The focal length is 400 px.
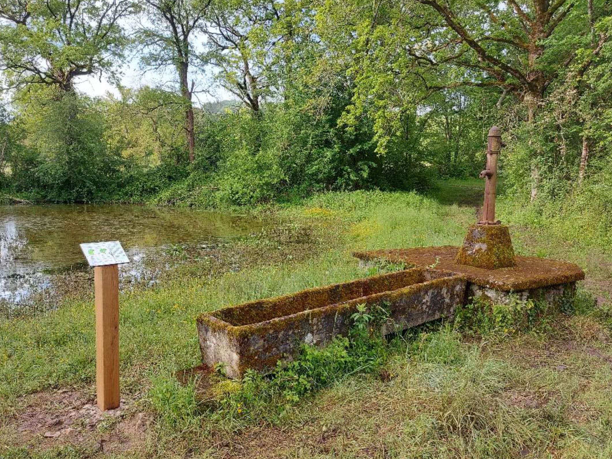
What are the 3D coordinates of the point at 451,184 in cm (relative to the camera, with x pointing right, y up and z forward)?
(952, 291, 2652)

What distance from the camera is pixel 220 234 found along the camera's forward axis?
13.5m

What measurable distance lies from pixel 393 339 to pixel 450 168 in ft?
89.7

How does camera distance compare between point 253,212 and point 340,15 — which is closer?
point 340,15

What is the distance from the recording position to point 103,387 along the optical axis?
3.15m

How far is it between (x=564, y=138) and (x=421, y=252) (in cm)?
844

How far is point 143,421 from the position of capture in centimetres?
297

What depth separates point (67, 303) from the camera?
250 inches

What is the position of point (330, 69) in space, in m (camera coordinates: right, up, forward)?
(0.77, 5.09, 13.00)

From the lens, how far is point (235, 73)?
2470 cm

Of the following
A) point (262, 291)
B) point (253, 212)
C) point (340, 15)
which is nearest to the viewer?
point (262, 291)

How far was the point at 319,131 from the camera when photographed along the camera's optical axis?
66.4 feet

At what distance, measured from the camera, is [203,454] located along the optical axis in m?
2.57

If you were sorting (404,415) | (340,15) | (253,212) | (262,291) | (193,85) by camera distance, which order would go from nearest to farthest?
(404,415), (262,291), (340,15), (253,212), (193,85)

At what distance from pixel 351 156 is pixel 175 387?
1889 cm

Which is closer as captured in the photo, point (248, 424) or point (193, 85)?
point (248, 424)

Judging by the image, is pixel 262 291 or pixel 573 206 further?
pixel 573 206

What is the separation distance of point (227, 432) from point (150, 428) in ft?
1.88

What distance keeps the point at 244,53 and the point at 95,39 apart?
37.3 ft

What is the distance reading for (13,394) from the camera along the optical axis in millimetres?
3436

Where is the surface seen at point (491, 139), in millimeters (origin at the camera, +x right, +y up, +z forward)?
(2284, 1099, 5026)

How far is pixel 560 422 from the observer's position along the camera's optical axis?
277 centimetres

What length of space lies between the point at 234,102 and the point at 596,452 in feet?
90.1
